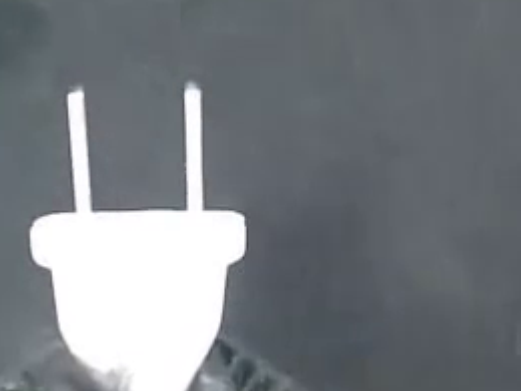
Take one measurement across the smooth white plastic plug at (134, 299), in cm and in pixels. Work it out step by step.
Actual size ≈ 2.2 cm
Edges: (59, 326), (228, 267)
Apparent size = √((228 − 59)² + (326 − 267)²) = 179 px
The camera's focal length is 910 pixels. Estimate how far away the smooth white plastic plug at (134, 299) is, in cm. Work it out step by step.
Depth = focal length × actual size ÷ apparent size = 910 × 2.2 ÷ 179 = 11.2 cm
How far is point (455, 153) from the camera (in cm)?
16.2
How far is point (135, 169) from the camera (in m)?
0.155
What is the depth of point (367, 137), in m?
0.159
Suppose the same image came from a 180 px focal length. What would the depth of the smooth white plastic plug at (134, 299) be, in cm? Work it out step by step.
Depth = focal length × actual size ÷ apparent size = 180 × 2.2 ÷ 179 = 2.2 cm
